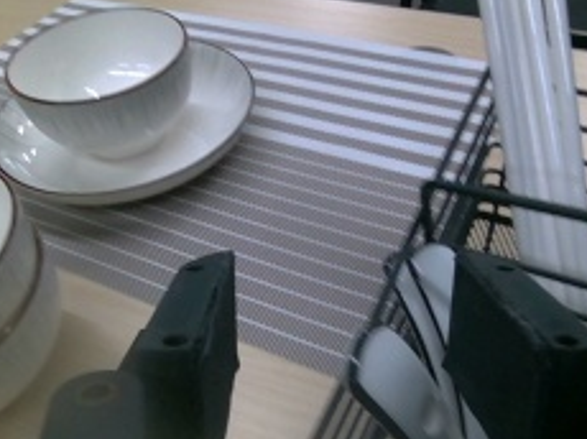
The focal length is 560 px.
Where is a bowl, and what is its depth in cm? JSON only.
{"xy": [98, 72], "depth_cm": 38.4}
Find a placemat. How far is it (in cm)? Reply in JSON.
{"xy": [304, 202], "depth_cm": 34.7}
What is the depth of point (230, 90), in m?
0.405
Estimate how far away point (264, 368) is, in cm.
27.3
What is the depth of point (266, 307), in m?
0.297
